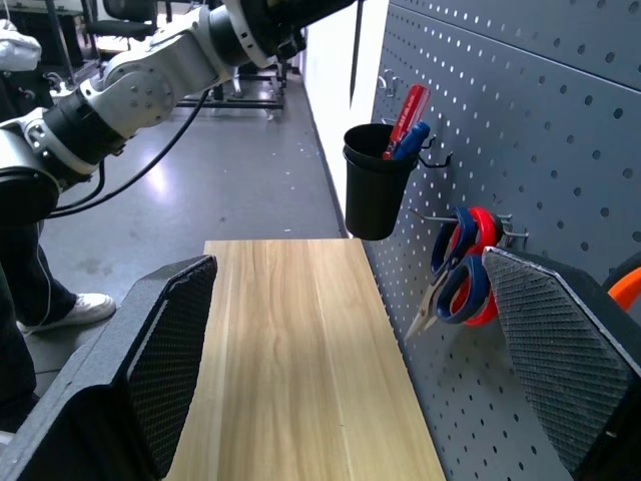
Operator: From where this photo was taken, how far away is the spot at pixel 444,86 (meters)? Leave out the unit.
Robot: 0.410
Operator: From where this photo was taken, how far away is the spot at pixel 596,340 (meters)? Leave out the unit.
Robot: 0.065
Operator: From where this photo was taken, how far away is the spot at pixel 568,174 (meters)? Leave out the unit.
Robot: 0.250
Operator: From where this photo was taken, how far away is the spot at pixel 514,18 (meters)? Leave out the unit.
Robot: 0.294
